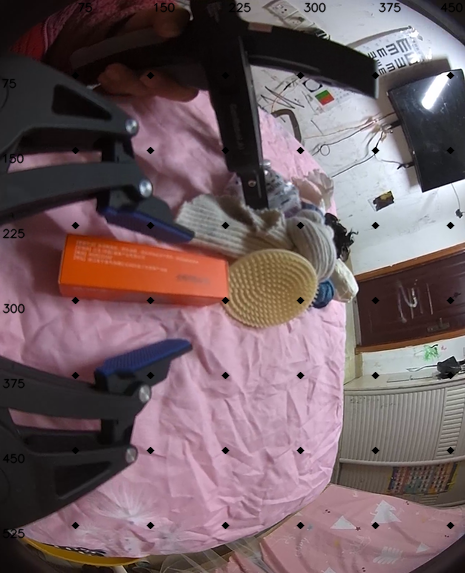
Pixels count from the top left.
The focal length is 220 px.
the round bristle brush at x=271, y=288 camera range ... 155 mm
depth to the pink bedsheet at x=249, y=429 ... 140 mm
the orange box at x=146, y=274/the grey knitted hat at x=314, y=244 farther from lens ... The grey knitted hat
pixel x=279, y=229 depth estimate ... 156 mm
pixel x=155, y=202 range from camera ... 82 mm
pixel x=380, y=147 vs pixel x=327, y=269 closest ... Pixel x=327, y=269
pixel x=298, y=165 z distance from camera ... 306 mm
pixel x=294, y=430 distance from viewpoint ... 168 mm
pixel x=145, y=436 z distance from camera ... 89 mm
